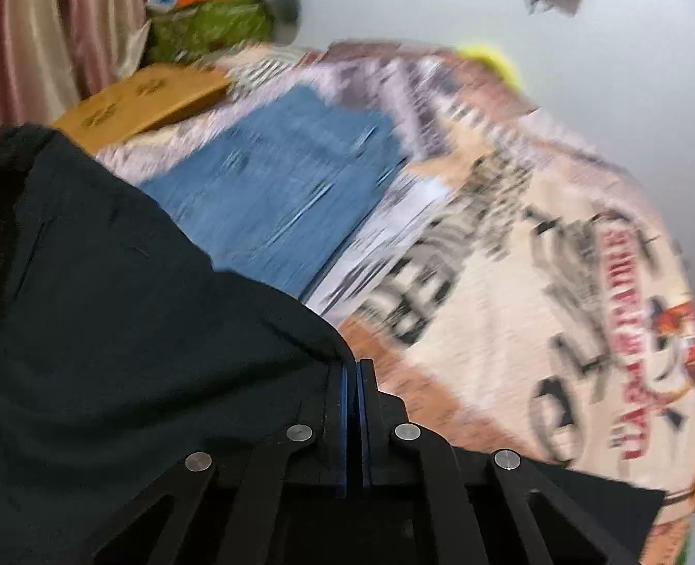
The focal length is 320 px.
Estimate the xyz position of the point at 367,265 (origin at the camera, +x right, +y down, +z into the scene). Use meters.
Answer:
(0.015, -0.013, 0.238)

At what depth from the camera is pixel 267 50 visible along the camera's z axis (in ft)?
2.40

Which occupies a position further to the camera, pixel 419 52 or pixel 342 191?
pixel 419 52

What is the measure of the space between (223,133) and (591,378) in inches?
17.12

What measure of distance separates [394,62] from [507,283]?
0.42 m

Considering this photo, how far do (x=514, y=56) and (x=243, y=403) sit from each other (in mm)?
1358

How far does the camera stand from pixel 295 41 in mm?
1241

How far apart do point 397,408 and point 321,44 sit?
1623 millimetres

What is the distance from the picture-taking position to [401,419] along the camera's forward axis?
0.08 m

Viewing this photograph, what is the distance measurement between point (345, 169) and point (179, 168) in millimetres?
175

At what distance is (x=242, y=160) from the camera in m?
0.31

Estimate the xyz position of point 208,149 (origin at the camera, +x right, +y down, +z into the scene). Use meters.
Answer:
(-0.153, -0.148, 0.307)

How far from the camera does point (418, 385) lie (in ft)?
0.58

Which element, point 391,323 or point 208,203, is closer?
point 391,323

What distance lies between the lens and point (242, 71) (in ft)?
2.11

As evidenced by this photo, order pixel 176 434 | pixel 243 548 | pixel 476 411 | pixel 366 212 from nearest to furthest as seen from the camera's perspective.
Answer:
pixel 243 548
pixel 176 434
pixel 476 411
pixel 366 212

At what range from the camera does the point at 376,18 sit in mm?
1007

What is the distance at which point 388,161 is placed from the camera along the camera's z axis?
0.31m

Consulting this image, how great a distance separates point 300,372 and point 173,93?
2.100ft

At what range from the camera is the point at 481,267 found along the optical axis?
0.720 feet

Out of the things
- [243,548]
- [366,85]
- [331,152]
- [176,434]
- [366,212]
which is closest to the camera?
[243,548]

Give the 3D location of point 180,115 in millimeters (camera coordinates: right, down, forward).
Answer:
(-306, -310, 472)
